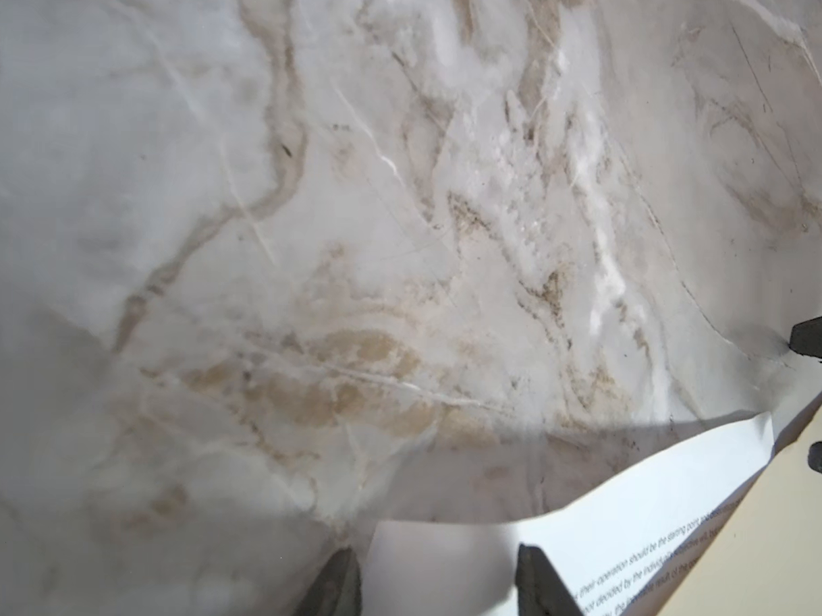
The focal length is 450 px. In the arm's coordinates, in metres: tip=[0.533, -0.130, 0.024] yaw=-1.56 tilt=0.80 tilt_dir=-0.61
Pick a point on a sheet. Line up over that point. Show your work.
Sheet: at (627, 538)
Where the gripper would land: (403, 562)
Gap right in the picture ≈ 0.082 m
Gap up in the picture ≈ -0.008 m (as if seen from straight overhead; perspective puts the point's pixel above the landing spot)
Picture right, in the arm's axes = (cos(yaw), sin(yaw)) = (cos(-1.56), sin(-1.56)) = (0.011, -1.000)
Picture up, in the arm's axes = (-sin(yaw), cos(yaw)) = (1.000, 0.011)
Move = gap right × picture right + gap up × picture up = 0.082 × (0.011, -1.000) + (-0.008) × (1.000, 0.011) = (-0.007, -0.082) m
Goal = tip + move = (0.533, -0.130) + (-0.007, -0.082) = (0.526, -0.212) m
Distance to move = √((-0.007)² + (-0.082)²) = 0.082 m
Lined up before the move (within 0.02 m)? 0.082 ≥ 0.02, so no
